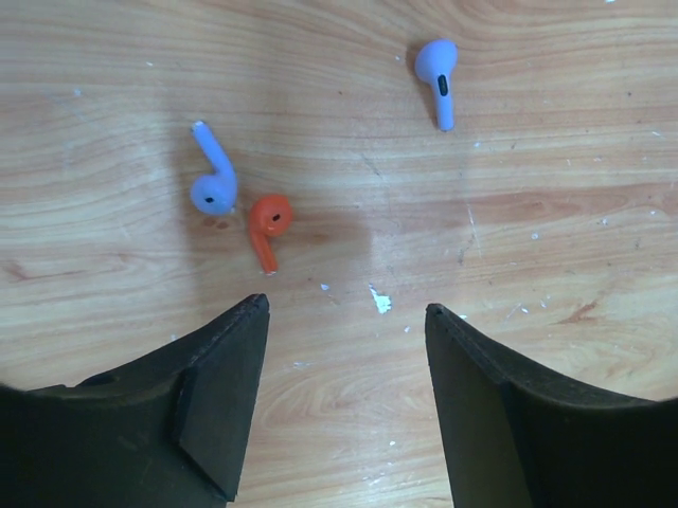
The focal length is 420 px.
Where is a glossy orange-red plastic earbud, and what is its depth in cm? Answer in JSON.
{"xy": [271, 212], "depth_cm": 15.6}
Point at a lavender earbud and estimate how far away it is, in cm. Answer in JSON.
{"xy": [436, 58], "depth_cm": 14.9}
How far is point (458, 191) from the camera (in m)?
0.181
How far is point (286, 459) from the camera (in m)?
0.210
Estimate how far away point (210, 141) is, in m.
0.147
